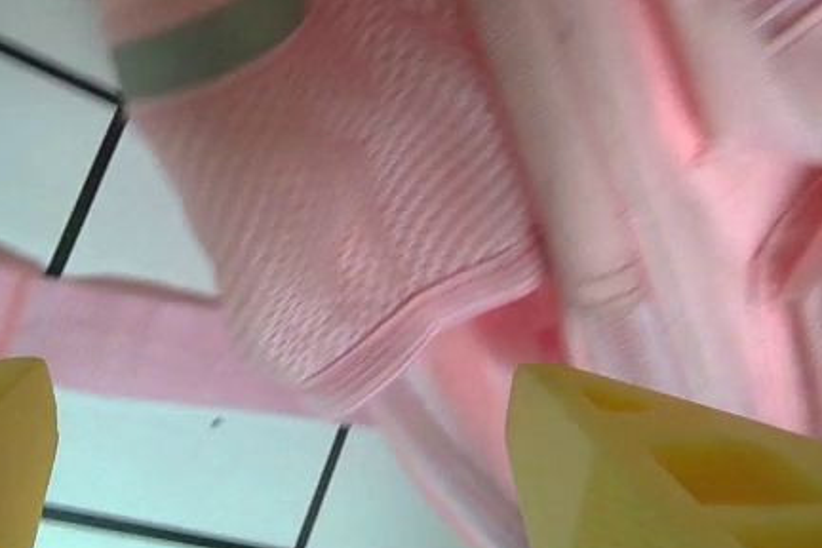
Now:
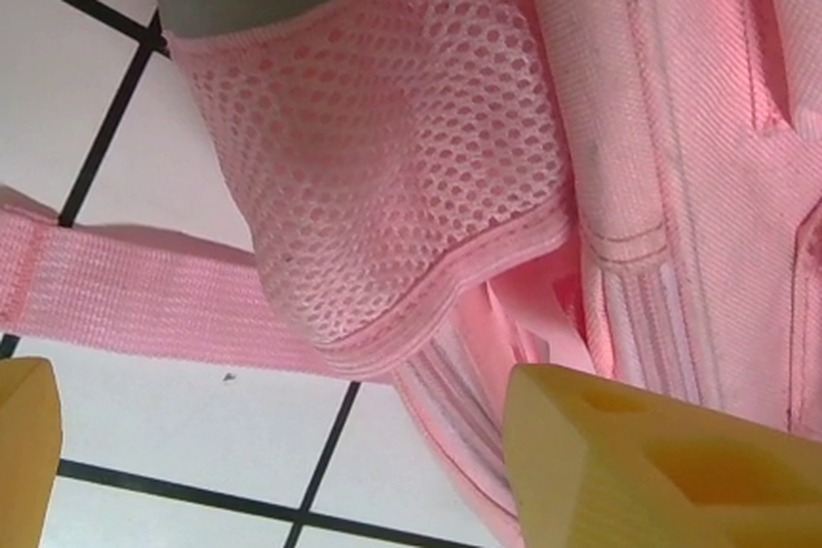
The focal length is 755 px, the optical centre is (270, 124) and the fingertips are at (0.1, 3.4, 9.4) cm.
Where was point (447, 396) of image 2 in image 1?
[430, 440]
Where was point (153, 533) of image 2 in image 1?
out of view
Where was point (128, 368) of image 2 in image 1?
[116, 412]
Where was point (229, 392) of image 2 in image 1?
[216, 436]
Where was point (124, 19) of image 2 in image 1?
[98, 86]
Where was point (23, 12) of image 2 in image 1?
[1, 85]
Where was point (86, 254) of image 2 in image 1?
[69, 302]
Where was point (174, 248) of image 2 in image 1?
[154, 296]
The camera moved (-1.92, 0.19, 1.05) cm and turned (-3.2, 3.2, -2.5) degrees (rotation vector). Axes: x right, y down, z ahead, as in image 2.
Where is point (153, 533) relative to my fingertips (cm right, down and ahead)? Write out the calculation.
Same point in image 1: out of view, so can't triangulate
Depth ≈ 19.2 cm
Right of the camera = (x - centre x) × depth / focal length = (153 - 270) × 19.2 / 755 = -3.0 cm
Down from the camera = (y - centre y) × depth / focal length = (533 - 124) × 19.2 / 755 = 10.4 cm
From the fingertips = (right, down, depth) - fingertips = (-3.0, 10.4, 19.2) - (0.1, 3.4, 9.4) = (-3.1, 7.0, 9.8) cm
Between the fingers? no
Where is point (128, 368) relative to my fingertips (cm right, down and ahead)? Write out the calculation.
Same point in image 1: (116, 412)
Lens distortion: small
Corrected for the turn = (116, 412) rotated by (3.2, -3.2, 2.5) degrees = (63, 360)
Shift in x = 63 - 128 = -65 px
Pixels from centre = 63 - 270 = -207 px
Depth = (focal length × move right - pixels from centre × move ahead) / shift = (755 × (-1.92) - (-207) × 1.05) / (-65) = (-1449.6 - (-217.35)) / (-65) = -1232.25 / (-65) = 19.0 cm
Right of the camera = (x - centre x) × depth / focal length = (128 - 270) × 19.0 / 755 = -3.6 cm
Down from the camera = (y - centre y) × depth / focal length = (368 - 124) × 19.0 / 755 = 6.1 cm
From the fingertips = (right, down, depth) - fingertips = (-3.6, 6.1, 19.0) - (0.1, 3.4, 9.4) = (-3.7, 2.7, 9.6) cm
Between the fingers? no
